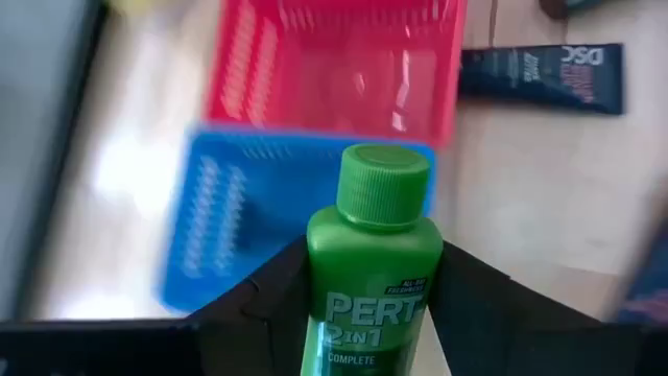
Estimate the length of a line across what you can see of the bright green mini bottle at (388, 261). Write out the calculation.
True size ≈ 3.3 cm
Endpoints: (309, 258), (437, 264)
Size in pixels = sqrt((437 - 309)^2 + (264 - 258)^2) = 128 px
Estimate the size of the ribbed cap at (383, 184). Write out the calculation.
True size ≈ 2.2 cm
Endpoints: (339, 179), (425, 190)
Size in pixels = sqrt((425 - 339)^2 + (190 - 179)^2) = 87 px
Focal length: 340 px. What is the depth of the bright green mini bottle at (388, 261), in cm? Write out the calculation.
Depth = focal length * true size / size in pixels = 340 * 3.3 / 128 = 8.8 cm
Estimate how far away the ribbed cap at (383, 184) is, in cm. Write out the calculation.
Depth = focal length * true size / size in pixels = 340 * 2.2 / 87 = 8.6 cm
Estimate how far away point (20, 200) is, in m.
0.317
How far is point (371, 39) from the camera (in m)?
0.254
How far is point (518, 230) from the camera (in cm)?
20.6
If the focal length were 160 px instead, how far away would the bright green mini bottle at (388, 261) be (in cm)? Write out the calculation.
Depth = focal length * true size / size in pixels = 160 * 3.3 / 128 = 4.1 cm
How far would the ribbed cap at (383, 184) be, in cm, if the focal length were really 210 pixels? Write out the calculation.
Depth = focal length * true size / size in pixels = 210 * 2.2 / 87 = 5.3 cm
